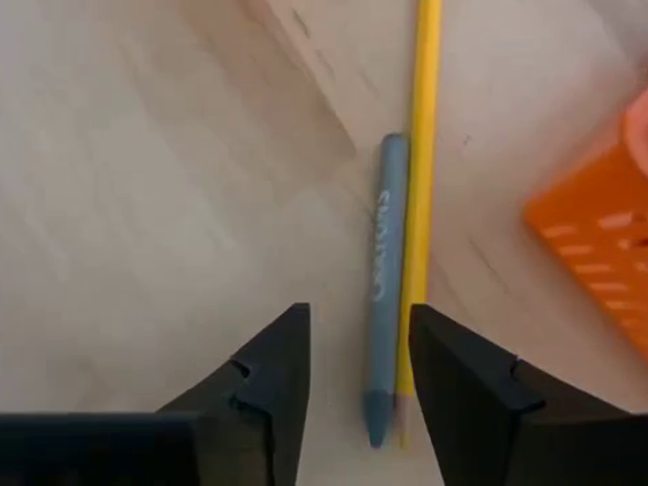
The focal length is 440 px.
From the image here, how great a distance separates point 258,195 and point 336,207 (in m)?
0.023

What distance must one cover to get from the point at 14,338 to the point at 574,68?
0.194 meters

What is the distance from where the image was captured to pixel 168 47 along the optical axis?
132 mm

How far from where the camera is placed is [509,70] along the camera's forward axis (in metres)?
0.152

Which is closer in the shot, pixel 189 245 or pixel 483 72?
pixel 189 245

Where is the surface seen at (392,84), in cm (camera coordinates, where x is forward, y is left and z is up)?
(14.2, -2.2, 5.1)

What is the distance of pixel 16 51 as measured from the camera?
12.4cm

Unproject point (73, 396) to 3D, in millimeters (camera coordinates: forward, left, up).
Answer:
(109, 63, -38)

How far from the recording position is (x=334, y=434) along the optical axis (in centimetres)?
11.8

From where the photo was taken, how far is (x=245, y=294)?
12.1 cm

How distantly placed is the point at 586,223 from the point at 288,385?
8.9cm

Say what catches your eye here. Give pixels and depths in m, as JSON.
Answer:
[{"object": "long yellow pencil", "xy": [421, 162], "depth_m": 0.134}, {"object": "grey crayon", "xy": [384, 277], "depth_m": 0.125}]

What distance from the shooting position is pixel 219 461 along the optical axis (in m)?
0.039

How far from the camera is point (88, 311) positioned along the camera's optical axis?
0.114 meters

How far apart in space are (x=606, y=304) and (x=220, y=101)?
0.433 feet

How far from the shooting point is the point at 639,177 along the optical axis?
0.086 metres

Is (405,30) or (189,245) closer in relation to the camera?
(189,245)
